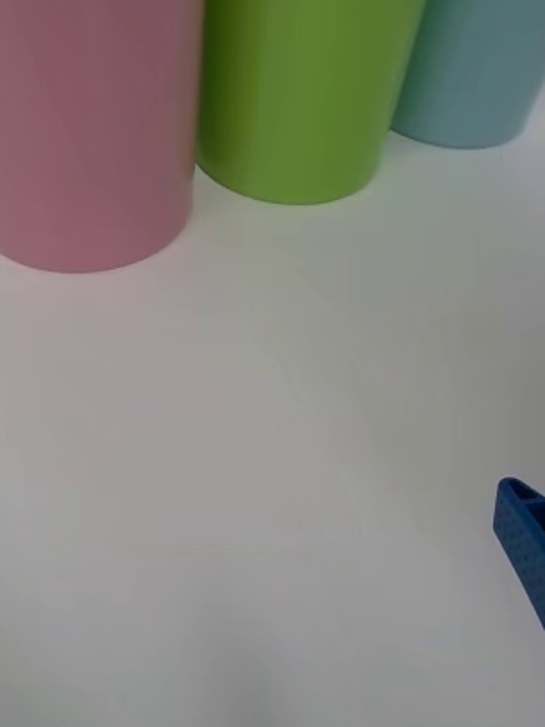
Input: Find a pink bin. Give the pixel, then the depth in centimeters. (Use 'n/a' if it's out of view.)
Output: 54,18, 29.7 cm
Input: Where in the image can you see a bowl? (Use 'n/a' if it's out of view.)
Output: n/a
